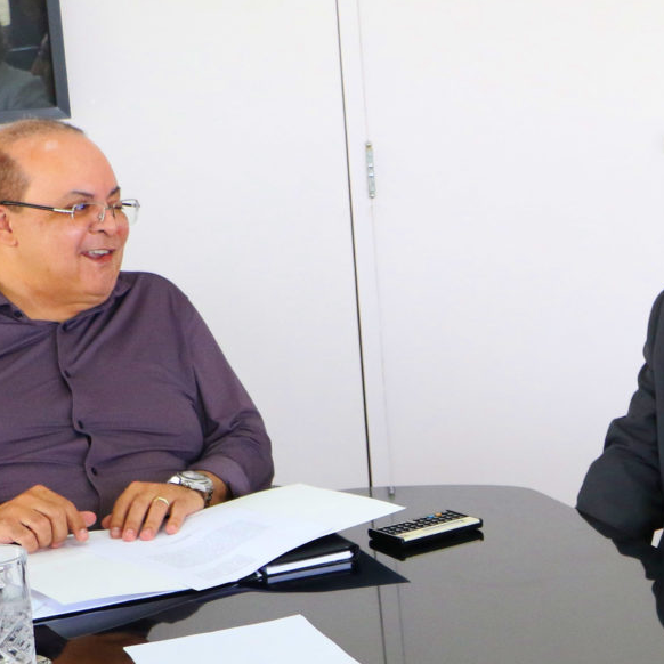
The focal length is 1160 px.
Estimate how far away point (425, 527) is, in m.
1.674
